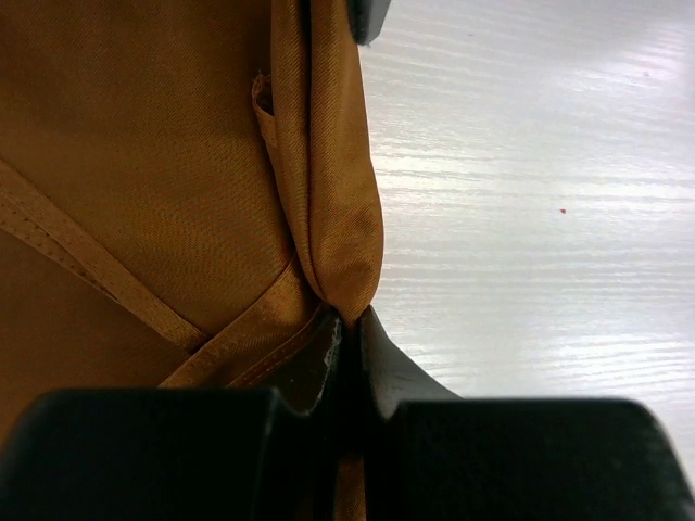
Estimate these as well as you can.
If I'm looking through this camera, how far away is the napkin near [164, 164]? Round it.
approx. 14 centimetres

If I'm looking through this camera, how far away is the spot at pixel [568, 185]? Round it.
approx. 17 centimetres

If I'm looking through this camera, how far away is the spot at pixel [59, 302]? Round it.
approx. 13 centimetres

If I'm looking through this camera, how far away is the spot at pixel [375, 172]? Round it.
approx. 16 centimetres

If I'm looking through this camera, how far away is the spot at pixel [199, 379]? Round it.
approx. 14 centimetres

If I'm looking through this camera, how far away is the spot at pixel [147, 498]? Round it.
approx. 3 centimetres

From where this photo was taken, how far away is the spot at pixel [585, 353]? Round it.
approx. 18 centimetres

